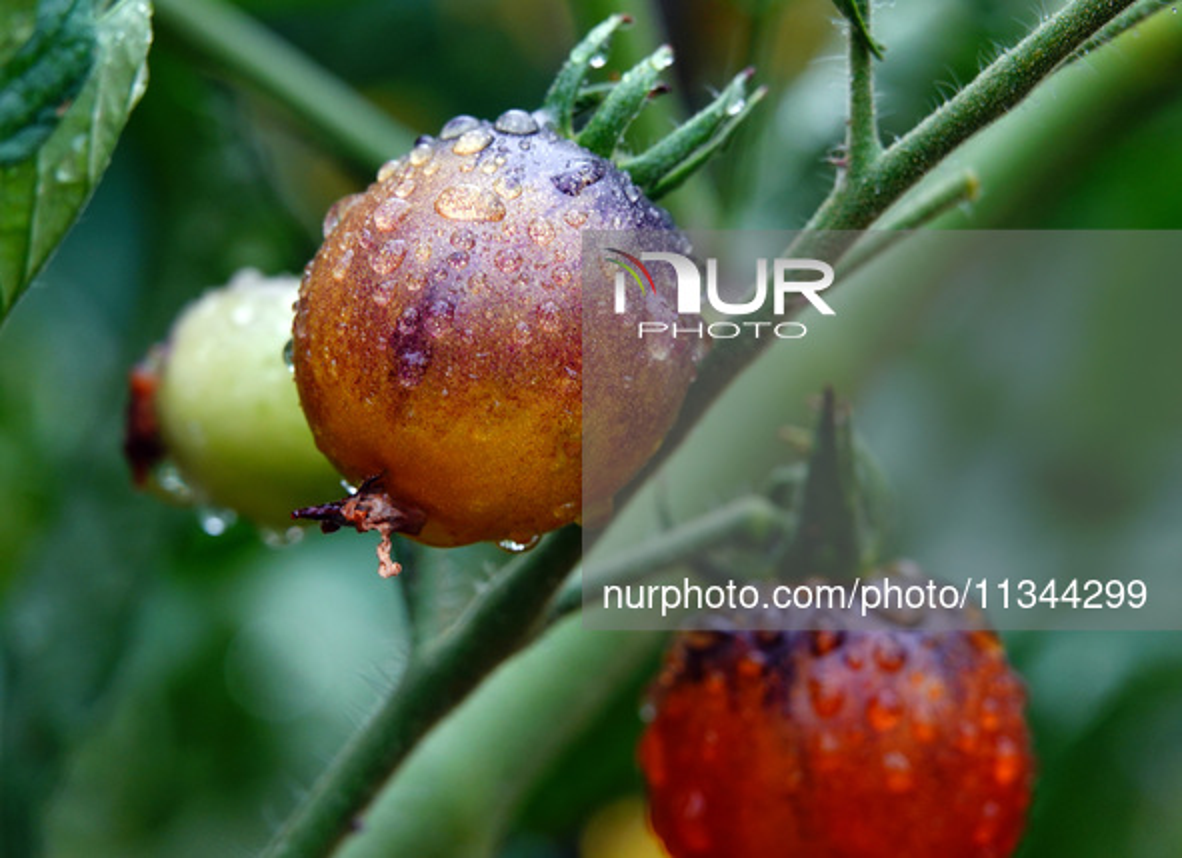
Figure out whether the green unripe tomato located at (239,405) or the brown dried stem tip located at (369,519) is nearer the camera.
The brown dried stem tip.

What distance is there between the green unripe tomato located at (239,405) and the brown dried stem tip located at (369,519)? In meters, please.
Looks like 0.051 meters.

